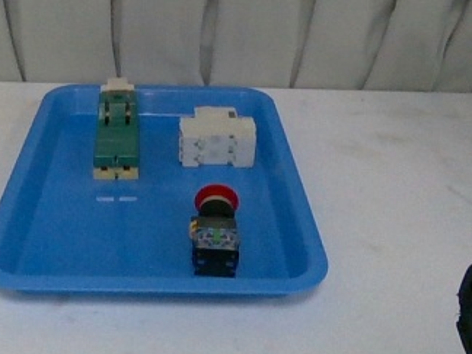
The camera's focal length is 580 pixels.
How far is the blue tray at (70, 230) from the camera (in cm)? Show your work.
True size ≈ 25.8 cm
Opposite edges: (6, 188), (303, 192)
Size in the image = sqrt((303 - 6)^2 + (192 - 188)^2) = 297 px
Distance = focal length * true size / size in the image = 580 * 25.8 / 297 = 50.4 cm
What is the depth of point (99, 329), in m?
0.423
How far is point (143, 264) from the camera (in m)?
0.477
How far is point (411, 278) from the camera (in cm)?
47.2
